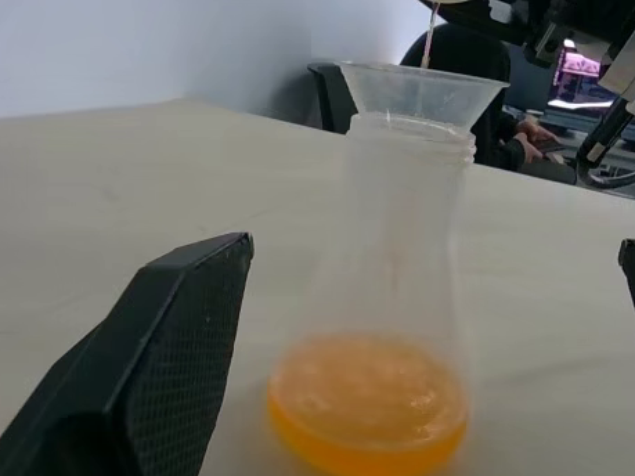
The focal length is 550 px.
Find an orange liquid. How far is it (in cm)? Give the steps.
Location: (364, 406)
Opposite edges: (269, 408), (466, 408)
Size in pixels = 466 - 269 = 197 px
Real size ≈ 8.3 cm
Distance from the camera = focal length × real size / size in pixels = 550 × 8.3 / 197 = 23.2 cm
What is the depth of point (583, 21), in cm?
19.4
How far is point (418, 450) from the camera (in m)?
0.209
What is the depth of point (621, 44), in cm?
19.6
